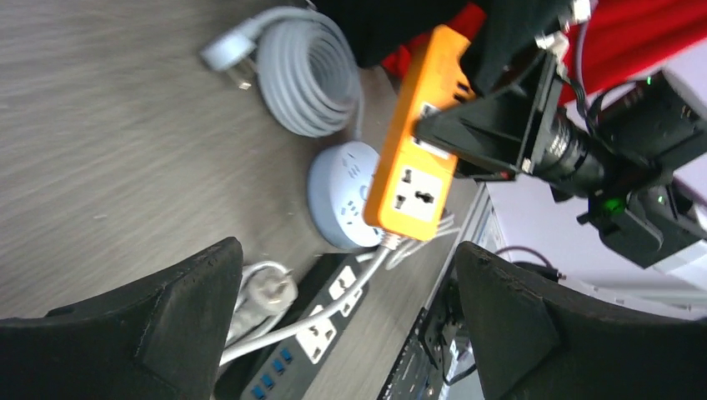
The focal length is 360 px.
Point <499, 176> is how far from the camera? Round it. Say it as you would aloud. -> twenty-nine centimetres
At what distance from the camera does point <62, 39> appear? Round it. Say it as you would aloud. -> twenty centimetres
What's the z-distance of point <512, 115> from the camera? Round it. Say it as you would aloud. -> twenty-eight centimetres
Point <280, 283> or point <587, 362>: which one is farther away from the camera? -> point <280, 283>
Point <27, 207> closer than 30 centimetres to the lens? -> yes
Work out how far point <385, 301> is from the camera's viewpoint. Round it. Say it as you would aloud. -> forty-two centimetres
